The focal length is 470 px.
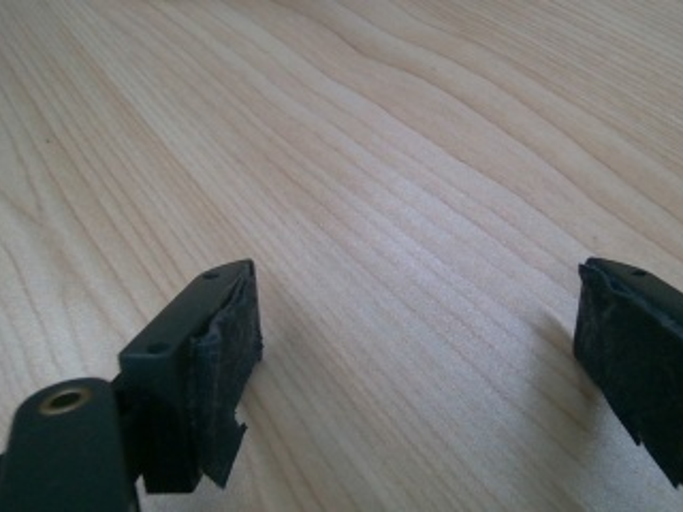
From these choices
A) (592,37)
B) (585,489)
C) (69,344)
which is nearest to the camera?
(585,489)

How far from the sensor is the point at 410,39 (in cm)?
15.8

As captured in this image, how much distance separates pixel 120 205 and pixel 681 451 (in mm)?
132

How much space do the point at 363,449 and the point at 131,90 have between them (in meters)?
0.129

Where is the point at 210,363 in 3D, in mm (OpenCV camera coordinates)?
(-19, 15, 68)

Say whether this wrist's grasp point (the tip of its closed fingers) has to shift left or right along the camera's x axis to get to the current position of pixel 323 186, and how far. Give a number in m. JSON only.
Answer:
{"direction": "left", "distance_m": 0.023}

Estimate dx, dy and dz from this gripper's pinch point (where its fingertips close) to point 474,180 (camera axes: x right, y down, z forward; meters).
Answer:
(0.019, -0.028, 0.015)

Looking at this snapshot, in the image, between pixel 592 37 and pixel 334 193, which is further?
pixel 592 37

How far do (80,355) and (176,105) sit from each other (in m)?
0.079

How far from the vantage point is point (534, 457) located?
91 millimetres

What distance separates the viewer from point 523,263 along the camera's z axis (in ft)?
0.370

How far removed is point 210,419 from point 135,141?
100mm

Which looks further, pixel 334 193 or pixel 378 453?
pixel 334 193

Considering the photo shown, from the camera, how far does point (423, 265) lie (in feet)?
0.374

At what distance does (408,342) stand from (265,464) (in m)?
0.039

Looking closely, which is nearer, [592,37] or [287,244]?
[287,244]

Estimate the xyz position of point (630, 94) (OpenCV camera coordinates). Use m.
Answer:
(0.092, -0.051, 0.139)

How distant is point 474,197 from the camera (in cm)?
12.3

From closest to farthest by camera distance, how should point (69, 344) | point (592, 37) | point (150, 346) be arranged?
1. point (150, 346)
2. point (69, 344)
3. point (592, 37)

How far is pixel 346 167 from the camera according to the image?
0.430 feet

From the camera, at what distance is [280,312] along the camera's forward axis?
110 millimetres

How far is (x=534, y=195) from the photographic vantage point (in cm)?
12.3

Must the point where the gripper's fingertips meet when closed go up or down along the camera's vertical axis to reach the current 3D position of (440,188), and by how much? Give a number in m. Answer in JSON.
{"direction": "up", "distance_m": 0.025}

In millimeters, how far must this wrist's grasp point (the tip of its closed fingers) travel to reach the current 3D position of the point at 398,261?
8

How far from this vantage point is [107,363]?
107 millimetres

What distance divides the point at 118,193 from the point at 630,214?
138mm

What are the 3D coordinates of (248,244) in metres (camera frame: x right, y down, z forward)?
(-0.023, -0.003, 0.120)
